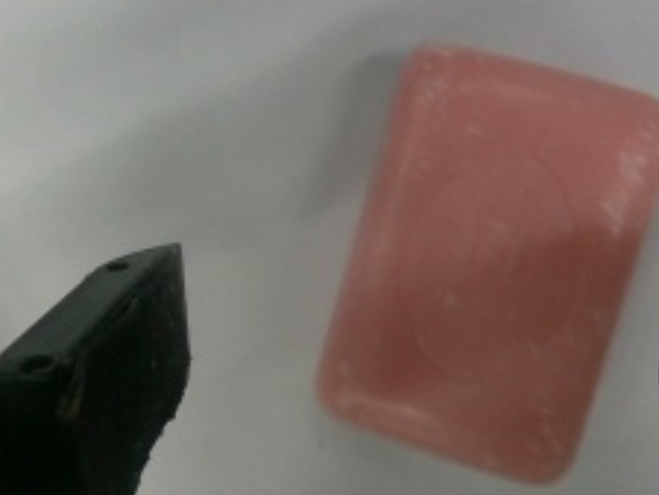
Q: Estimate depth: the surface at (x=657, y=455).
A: 14cm
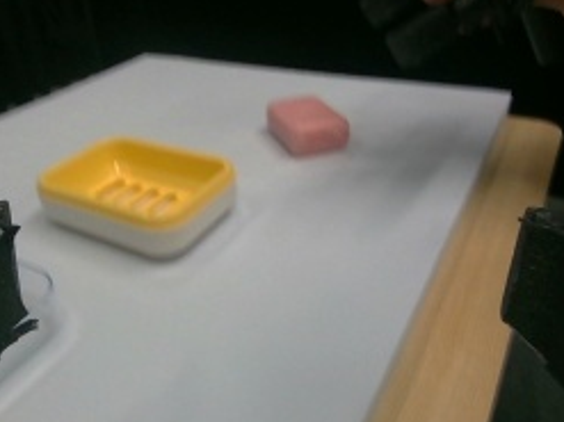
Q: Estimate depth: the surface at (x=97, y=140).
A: 48cm
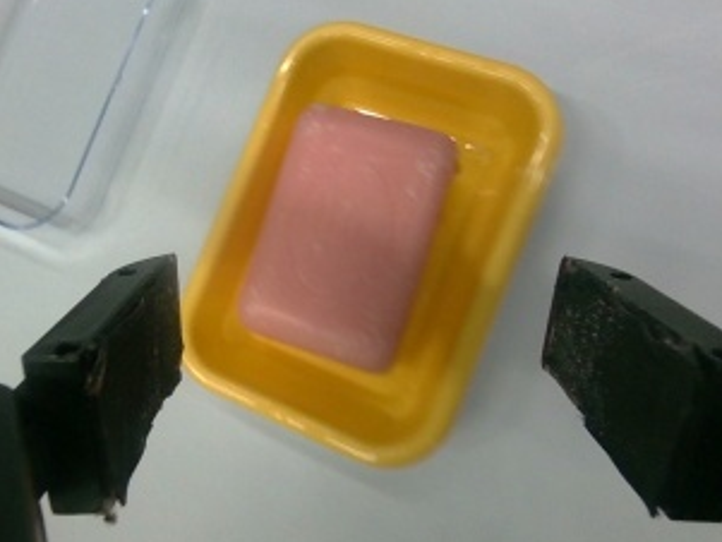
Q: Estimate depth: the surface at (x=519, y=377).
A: 19cm
